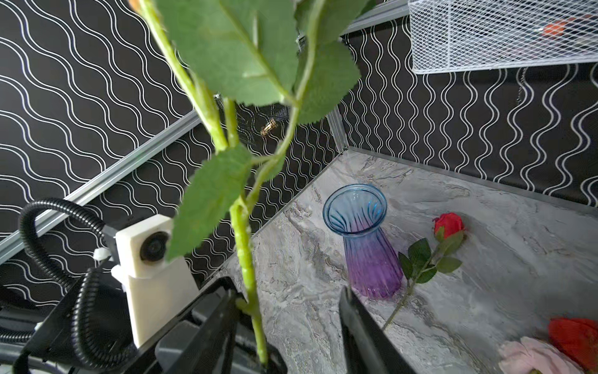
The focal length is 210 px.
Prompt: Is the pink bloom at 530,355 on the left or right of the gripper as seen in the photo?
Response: Easy: right.

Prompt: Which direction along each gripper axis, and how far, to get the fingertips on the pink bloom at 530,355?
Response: Move the gripper 316 millimeters to the right, 221 millimeters down and 82 millimeters forward.

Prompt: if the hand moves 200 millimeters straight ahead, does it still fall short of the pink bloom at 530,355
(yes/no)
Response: no

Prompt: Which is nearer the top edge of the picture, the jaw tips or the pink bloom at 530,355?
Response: The jaw tips are closer to the top edge than the pink bloom at 530,355.

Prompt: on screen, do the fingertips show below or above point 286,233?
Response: The fingertips appear below point 286,233 in the shot.

